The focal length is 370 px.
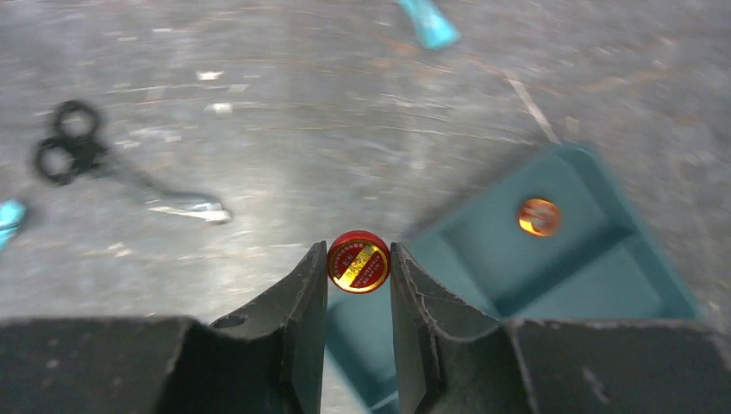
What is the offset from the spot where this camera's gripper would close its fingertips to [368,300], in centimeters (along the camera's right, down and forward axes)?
(0.5, 4.9, 11.5)

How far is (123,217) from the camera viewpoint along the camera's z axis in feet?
0.881

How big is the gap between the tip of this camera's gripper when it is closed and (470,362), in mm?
105

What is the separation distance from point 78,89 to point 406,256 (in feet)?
0.917

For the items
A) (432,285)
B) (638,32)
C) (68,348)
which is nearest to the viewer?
(68,348)

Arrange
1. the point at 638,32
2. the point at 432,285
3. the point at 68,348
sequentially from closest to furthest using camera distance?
1. the point at 68,348
2. the point at 432,285
3. the point at 638,32

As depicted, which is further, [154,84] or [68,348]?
[154,84]

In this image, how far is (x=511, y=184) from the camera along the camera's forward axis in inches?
10.15

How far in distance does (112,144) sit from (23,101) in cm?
7.2

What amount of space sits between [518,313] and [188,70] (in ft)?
0.940

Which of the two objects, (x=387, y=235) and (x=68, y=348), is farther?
(x=387, y=235)

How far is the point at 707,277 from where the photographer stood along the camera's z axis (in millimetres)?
257

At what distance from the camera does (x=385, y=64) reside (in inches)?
10.14

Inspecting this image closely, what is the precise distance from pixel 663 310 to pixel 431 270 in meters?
0.165

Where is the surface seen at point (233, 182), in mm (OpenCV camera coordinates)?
(-93, -18, 265)

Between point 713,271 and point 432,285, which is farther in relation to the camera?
point 713,271

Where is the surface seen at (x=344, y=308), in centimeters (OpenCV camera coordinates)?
(-1.4, 7.1, 26.5)

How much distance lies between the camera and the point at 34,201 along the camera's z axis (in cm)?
27.0

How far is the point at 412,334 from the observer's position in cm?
7.3

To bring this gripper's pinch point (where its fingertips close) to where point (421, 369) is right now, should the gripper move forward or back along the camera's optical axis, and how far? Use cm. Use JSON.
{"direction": "back", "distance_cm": 8.6}

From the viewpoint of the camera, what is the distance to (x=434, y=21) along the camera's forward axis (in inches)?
9.79

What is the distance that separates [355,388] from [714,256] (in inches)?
10.40

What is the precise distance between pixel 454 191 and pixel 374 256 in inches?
5.35

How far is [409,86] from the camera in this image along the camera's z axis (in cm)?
25.8

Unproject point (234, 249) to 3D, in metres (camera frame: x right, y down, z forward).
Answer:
(-0.093, 0.030, 0.267)

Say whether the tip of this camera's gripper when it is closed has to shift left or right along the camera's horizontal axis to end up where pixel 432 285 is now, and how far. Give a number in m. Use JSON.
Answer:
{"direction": "right", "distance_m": 0.020}

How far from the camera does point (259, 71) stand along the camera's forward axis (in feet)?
0.855
